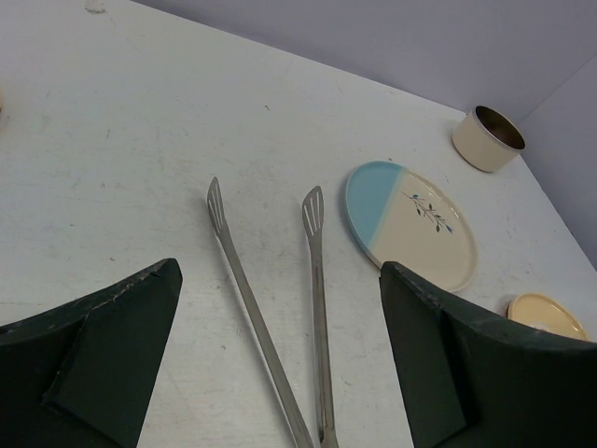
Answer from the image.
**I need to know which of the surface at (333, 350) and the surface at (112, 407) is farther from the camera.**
surface at (333, 350)

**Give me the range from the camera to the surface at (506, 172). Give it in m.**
0.710

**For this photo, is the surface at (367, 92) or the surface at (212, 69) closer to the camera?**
surface at (212, 69)

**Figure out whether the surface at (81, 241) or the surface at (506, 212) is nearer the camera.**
surface at (81, 241)

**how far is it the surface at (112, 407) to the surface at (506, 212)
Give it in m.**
0.678

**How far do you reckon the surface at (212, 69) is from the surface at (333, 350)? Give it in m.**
0.412

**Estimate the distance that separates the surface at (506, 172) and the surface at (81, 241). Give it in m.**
0.730

